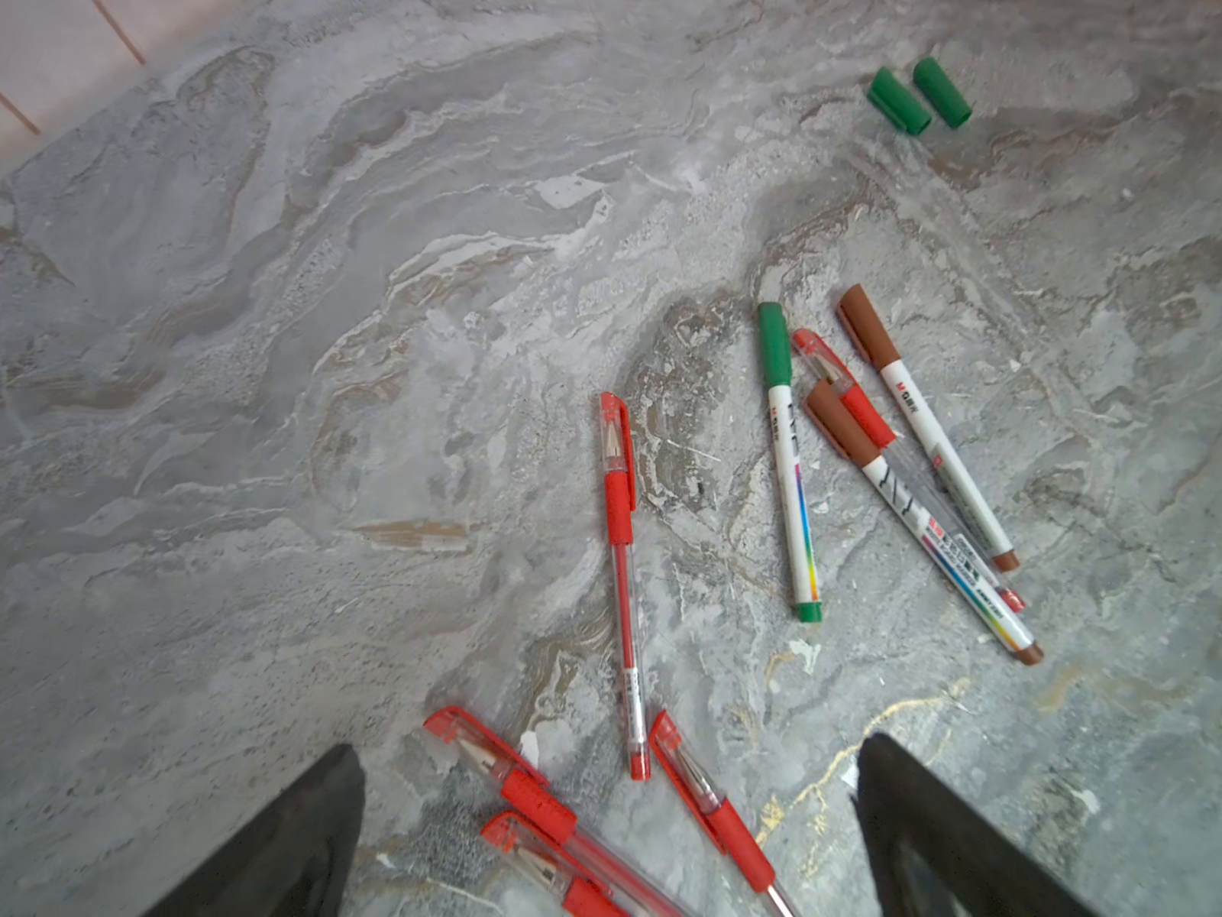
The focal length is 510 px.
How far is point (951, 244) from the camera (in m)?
0.28
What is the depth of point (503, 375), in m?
0.24
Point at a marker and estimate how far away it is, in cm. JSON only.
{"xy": [773, 319], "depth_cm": 24.5}
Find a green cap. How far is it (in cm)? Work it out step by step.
Location: (931, 81)
Endpoints: (918, 63), (965, 120)
Span in pixels = √((965 - 918)² + (120 - 63)²) = 74 px
Real span ≈ 4.2 cm
Distance from the camera = focal length × real span / span in pixels = 510 × 4.2 / 74 = 28.9 cm
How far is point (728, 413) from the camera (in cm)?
24.2
